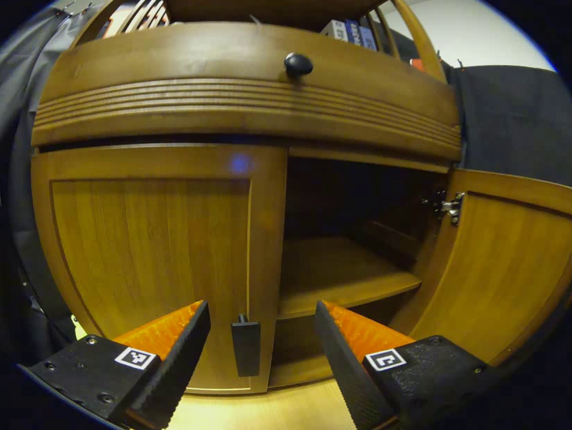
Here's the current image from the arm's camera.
1. Say the depth of the spot at pixel (91, 280). Measure in millimeters. Roughly is fine.
Approximately 171 millimetres.
2. What distance is the spot at pixel (433, 264) from the camera at? Measure in millimeters. Roughly is fine.
290 millimetres or so.
3. Tell me the distance from the viewpoint to the spot at pixel (198, 346). Measure in millimeters. Roughly is fine.
Approximately 106 millimetres.
4. Could you estimate how far the spot at pixel (373, 225) is from the camera? Measure in millimeters. Roughly is fine.
454 millimetres from the camera.
5. Distance of the spot at pixel (80, 249) from the lens? Measure in millimeters. Roughly is fine.
158 millimetres, roughly.
